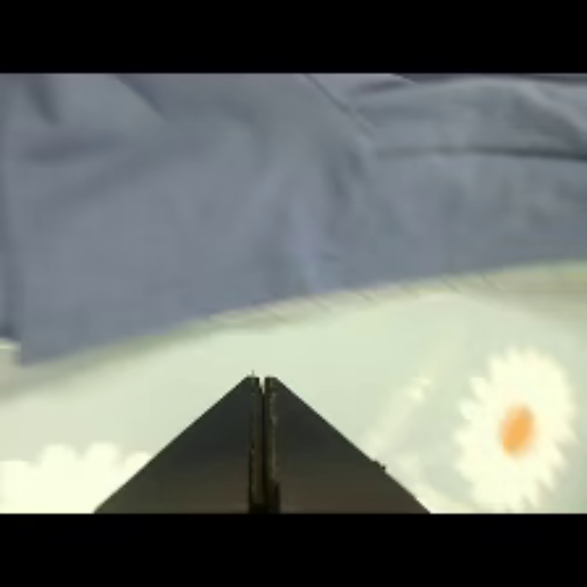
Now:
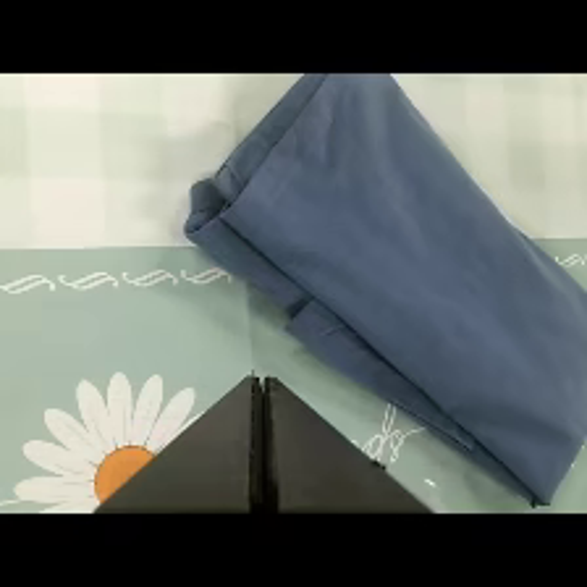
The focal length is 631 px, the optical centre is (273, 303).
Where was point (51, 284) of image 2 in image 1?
out of view
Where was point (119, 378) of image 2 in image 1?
[55, 452]
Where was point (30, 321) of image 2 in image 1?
out of view
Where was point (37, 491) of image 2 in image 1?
out of view
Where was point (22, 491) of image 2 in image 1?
out of view
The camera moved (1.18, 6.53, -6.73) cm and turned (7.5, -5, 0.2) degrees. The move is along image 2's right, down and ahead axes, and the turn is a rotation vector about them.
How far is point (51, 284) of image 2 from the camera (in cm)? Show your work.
Same point in image 1: out of view, so can't triangulate
Depth by eye ≈ 34.4 cm
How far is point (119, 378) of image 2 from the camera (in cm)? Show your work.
Same point in image 1: (55, 452)
Lens distortion: small
With the camera's turn undone = (55, 452) rotated by (-7.5, 5, -0.2) degrees = (108, 538)
Disparity in y = 538 - 378 = 160 px
Pixels from centre = 538 - 303 = 235 px
Depth = (focal length · move down - pixels from centre · move ahead) / disparity = (631 · 6.53 - 235 · (-6.73)) / 160 = (4120.43 - (-1581.55)) / 160 = 5701.98 / 160 = 35.6 cm
